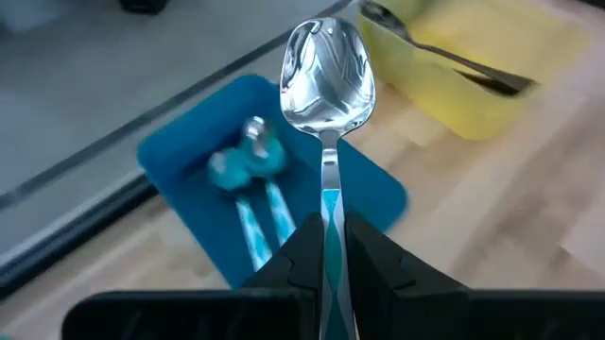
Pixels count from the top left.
### Note to self: check how much farther pixel (485,279) is from the camera than the spoon @ (326,80).
A) 10.6 cm B) 17.1 cm C) 27.7 cm D) 44.7 cm
A) 10.6 cm

### Note to self: check how much farther pixel (90,87) is from the camera than pixel (89,153).
A) 13.9 cm B) 24.0 cm C) 8.0 cm
B) 24.0 cm

### Note to self: check how much farther pixel (573,110) is from the camera than pixel (168,142).
A) 9.3 cm B) 4.8 cm C) 2.5 cm D) 1.3 cm
B) 4.8 cm

### Note to self: check how much farther pixel (288,138) is from the camera than pixel (153,148).
A) 1.3 cm B) 2.3 cm C) 0.7 cm D) 4.1 cm
D) 4.1 cm

### Judging from the image, how far is the spoon @ (326,80) from pixel (485,279)?
A) 20.6 cm B) 37.1 cm
A) 20.6 cm

